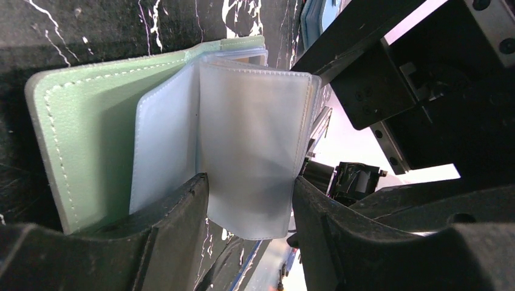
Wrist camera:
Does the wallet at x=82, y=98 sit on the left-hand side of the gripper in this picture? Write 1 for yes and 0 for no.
1
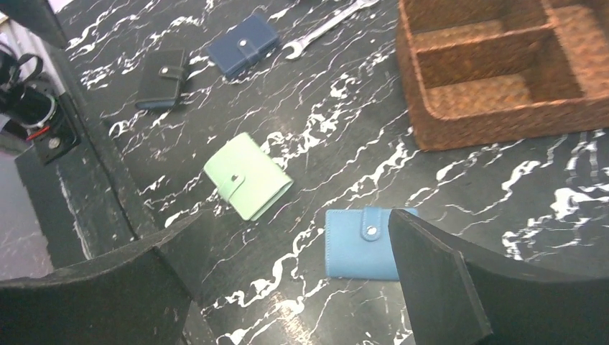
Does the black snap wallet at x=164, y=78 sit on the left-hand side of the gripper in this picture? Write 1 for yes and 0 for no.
1
